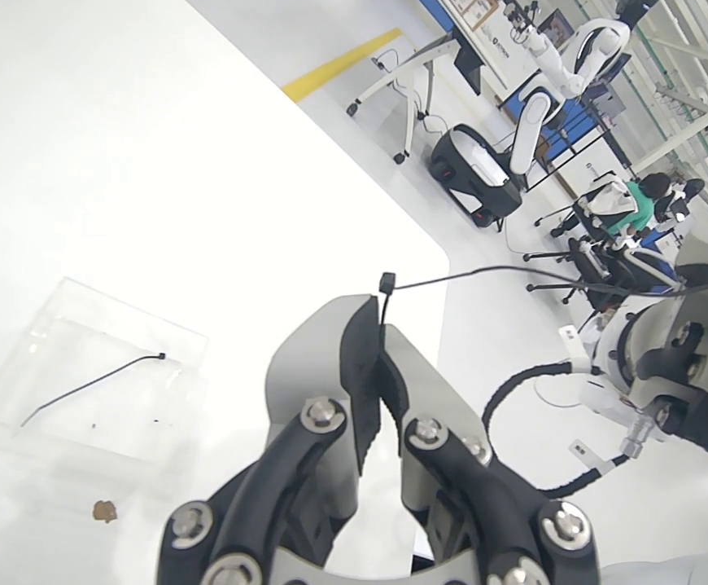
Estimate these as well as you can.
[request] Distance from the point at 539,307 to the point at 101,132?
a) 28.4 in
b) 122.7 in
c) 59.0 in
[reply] b
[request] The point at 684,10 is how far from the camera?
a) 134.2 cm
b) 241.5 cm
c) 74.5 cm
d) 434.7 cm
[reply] d
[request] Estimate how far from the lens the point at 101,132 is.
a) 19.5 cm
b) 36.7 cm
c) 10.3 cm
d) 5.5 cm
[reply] b
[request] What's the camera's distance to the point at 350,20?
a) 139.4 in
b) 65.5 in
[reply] a
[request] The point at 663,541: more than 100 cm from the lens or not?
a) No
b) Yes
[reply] b
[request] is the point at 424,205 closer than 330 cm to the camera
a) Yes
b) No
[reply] a
